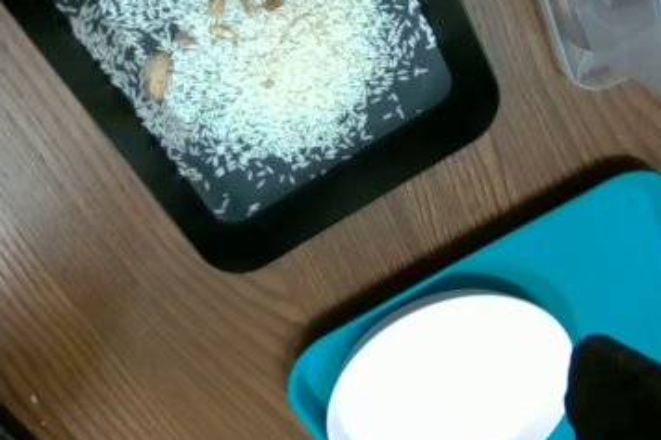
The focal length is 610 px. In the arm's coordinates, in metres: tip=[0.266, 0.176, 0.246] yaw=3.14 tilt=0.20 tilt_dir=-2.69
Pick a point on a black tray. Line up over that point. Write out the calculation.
Black tray: at (238, 245)
Where the gripper would land: (202, 42)
Error right in the image ≈ 0.016 m
Error up in the image ≈ -0.123 m
Image right, in the arm's axes = (cos(yaw), sin(yaw)) = (cos(3.14), sin(3.14)) = (-1.000, 0.002)
Image up, in the arm's axes = (-sin(yaw), cos(yaw)) = (-0.002, -1.000)
Move = error right × image right + error up × image up = 0.016 × (-1.000, 0.002) + (-0.123) × (-0.002, -1.000) = (-0.016, 0.123) m
Goal = tip + move = (0.266, 0.176) + (-0.016, 0.123) = (0.250, 0.299) m
Distance to move = √((-0.016)² + 0.123²) = 0.124 m
Lined up to begin with (within 0.02 m)? 0.124 ≥ 0.02, so no
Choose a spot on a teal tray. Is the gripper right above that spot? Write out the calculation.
Teal tray: at (602, 260)
Where the gripper would land: (202, 42)
Error right in the image ≈ 0.279 m
Error up in the image ≈ -0.166 m
Image right, in the arm's axes = (cos(yaw), sin(yaw)) = (cos(3.14), sin(3.14)) = (-1.000, 0.002)
Image up, in the arm's axes = (-sin(yaw), cos(yaw)) = (-0.002, -1.000)
Move = error right × image right + error up × image up = 0.279 × (-1.000, 0.002) + (-0.166) × (-0.002, -1.000) = (-0.279, 0.167) m
Goal = tip + move = (0.266, 0.176) + (-0.279, 0.167) = (-0.013, 0.343) m
Distance to move = √((-0.279)² + 0.167²) = 0.325 m
Lined up (within 0.02 m)? 0.325 ≥ 0.02, so no
